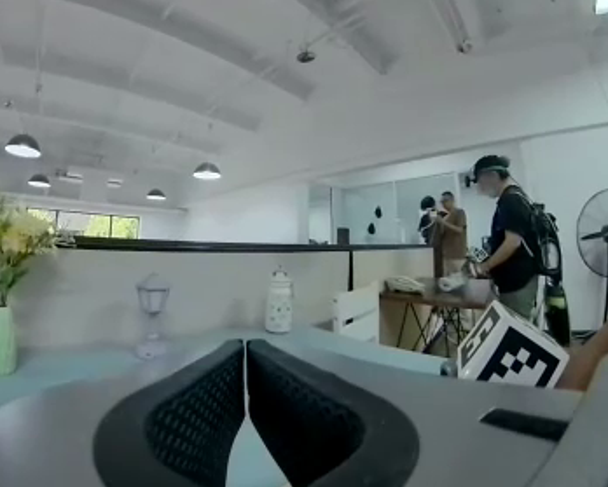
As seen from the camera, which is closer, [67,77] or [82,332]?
[82,332]

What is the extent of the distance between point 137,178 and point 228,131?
89.03 inches

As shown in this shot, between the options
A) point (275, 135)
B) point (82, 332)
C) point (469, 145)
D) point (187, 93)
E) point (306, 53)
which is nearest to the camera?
point (82, 332)

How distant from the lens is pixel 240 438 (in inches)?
12.22

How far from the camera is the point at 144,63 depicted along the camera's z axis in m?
2.85

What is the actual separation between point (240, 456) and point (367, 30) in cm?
394.5

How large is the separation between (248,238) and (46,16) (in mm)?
4918

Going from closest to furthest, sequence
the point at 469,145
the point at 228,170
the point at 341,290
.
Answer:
the point at 341,290
the point at 469,145
the point at 228,170

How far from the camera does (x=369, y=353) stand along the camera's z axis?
2.167 feet

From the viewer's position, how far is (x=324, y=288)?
3.927 ft

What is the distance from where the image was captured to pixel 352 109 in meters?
3.95

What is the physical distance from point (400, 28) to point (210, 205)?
4681mm

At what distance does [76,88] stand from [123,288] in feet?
14.67

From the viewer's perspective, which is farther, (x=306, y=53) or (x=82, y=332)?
(x=306, y=53)

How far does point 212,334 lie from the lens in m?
0.71

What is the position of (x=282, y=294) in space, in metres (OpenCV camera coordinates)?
(-0.062, 0.152, 0.790)

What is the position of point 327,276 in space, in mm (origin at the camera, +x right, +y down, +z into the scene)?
(108, 150, 1220)

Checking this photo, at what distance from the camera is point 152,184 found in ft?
16.52

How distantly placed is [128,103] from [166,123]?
0.91 metres

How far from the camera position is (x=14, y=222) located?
286 millimetres

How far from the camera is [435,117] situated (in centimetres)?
325.6

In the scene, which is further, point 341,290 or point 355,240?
point 355,240

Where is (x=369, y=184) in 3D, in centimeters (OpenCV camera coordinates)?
(136.8, -119.5, 542.3)
